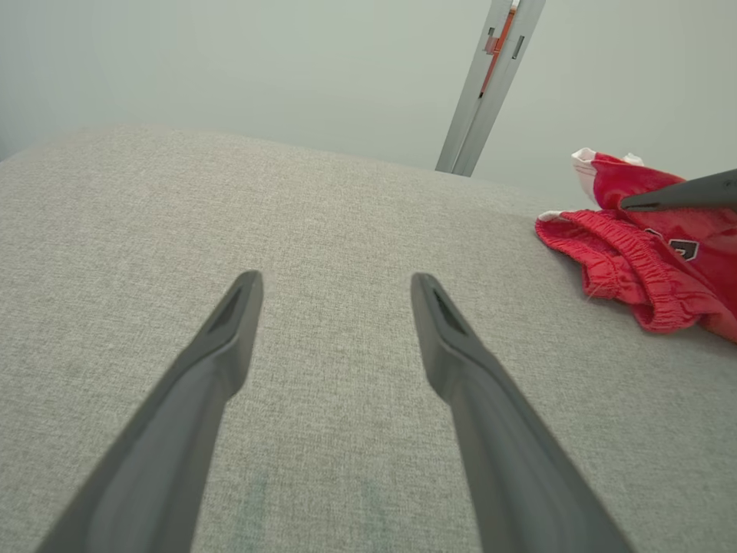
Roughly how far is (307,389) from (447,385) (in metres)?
0.120

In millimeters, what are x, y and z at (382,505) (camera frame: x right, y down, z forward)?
(6, 98, 163)

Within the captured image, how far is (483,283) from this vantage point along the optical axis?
280mm

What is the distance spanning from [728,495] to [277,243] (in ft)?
0.956

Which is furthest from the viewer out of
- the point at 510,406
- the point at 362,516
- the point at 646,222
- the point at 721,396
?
the point at 646,222

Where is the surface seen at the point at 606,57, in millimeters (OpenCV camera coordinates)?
(391, -361, 629)

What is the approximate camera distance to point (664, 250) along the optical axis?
0.904 feet

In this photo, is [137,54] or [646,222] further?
[137,54]

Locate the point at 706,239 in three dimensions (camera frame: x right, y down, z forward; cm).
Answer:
(23.3, -2.6, 27.5)

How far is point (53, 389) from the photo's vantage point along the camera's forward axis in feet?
0.519

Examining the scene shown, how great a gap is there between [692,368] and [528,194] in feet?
0.767

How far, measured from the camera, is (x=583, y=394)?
0.226 metres

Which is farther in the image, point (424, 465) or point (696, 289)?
point (696, 289)

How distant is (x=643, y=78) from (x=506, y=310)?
2.108 ft

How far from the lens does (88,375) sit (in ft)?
0.547

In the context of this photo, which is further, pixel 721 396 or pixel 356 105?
pixel 356 105

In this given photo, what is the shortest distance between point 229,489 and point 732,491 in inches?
9.95

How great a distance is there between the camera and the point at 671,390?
0.243 metres

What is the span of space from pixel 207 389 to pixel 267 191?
272mm

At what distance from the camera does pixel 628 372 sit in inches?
9.66

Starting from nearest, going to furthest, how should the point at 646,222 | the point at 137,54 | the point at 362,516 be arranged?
the point at 362,516 < the point at 646,222 < the point at 137,54

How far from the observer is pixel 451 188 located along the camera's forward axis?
40.1 centimetres

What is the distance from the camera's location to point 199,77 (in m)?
0.644
